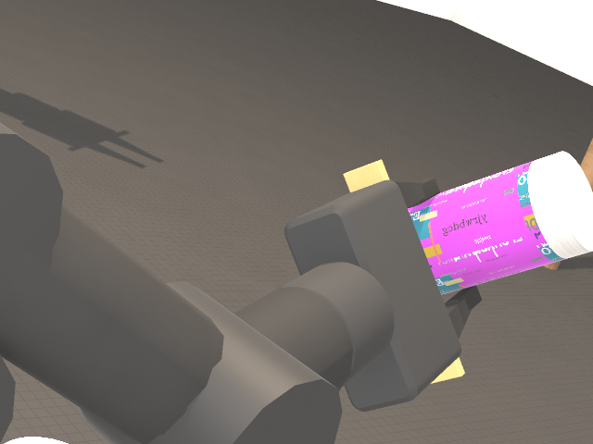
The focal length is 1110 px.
(1) how about the bottle at [507, 223], is it farther than 0.3 meters from the camera
Format: JSON
Solution: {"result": true}
(2) How far back from the lens is the spot at pixel [125, 169]? Use m. A rough figure will do. Format: JSON
Solution: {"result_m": 1.23}
(3) Of the spot at pixel [476, 103] and the spot at pixel [559, 238], which is a longer way from the camera? Format: JSON
Solution: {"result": "spot at pixel [476, 103]"}
